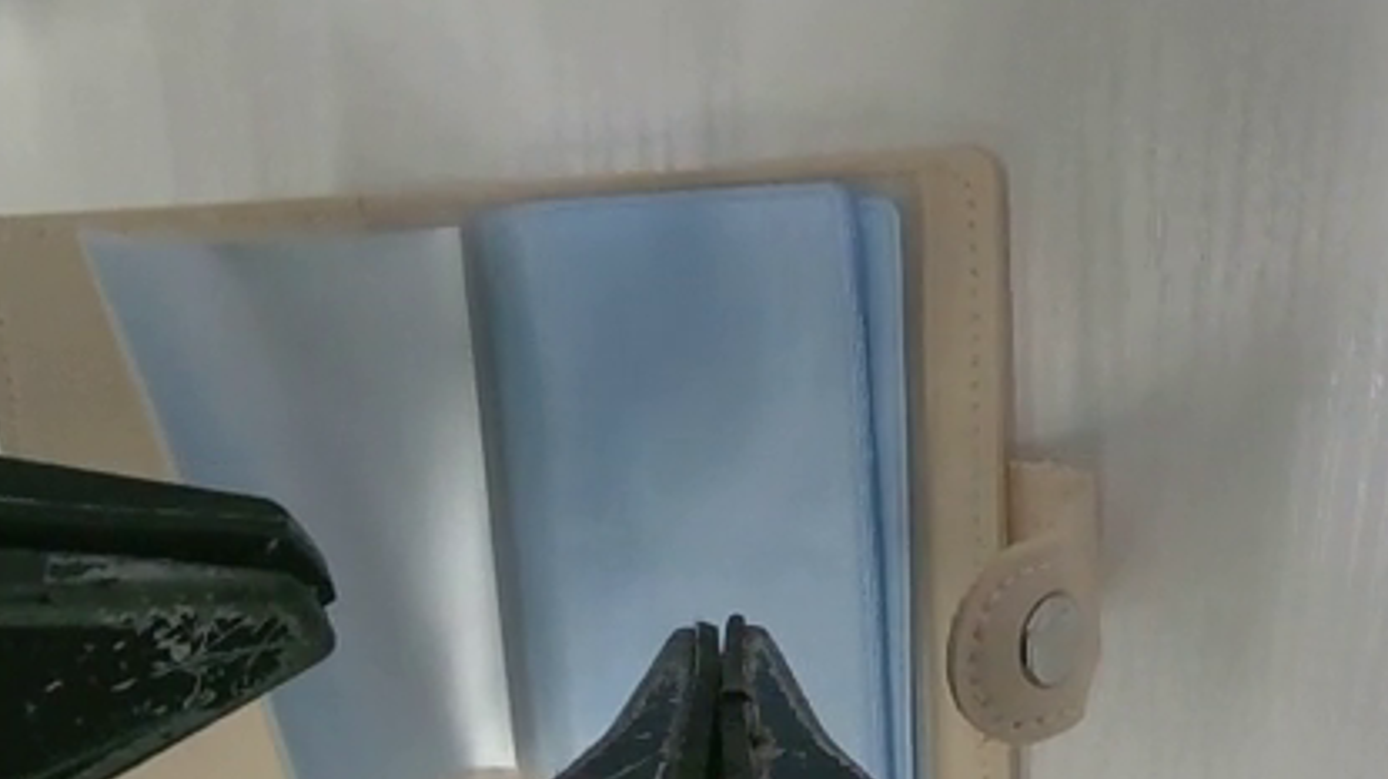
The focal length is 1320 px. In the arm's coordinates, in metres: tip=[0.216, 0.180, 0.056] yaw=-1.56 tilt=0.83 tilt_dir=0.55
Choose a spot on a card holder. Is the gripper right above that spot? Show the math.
Card holder: at (1005, 533)
Going straight down, the gripper lands at: (868, 574)
Error right in the picture ≈ 0.019 m
Error up in the picture ≈ 0.008 m
Picture right, in the arm's axes = (cos(yaw), sin(yaw)) = (cos(-1.56), sin(-1.56)) = (0.011, -1.000)
Picture up, in the arm's axes = (-sin(yaw), cos(yaw)) = (1.000, 0.011)
Move = error right × picture right + error up × picture up = 0.019 × (0.011, -1.000) + 0.008 × (1.000, 0.011) = (0.008, -0.019) m
New position = tip + move = (0.216, 0.180) + (0.008, -0.019) = (0.224, 0.161) m
Distance to move = √(0.008² + (-0.019)²) = 0.021 m
Lined up (within 0.02 m)? 0.021 ≥ 0.02, so no
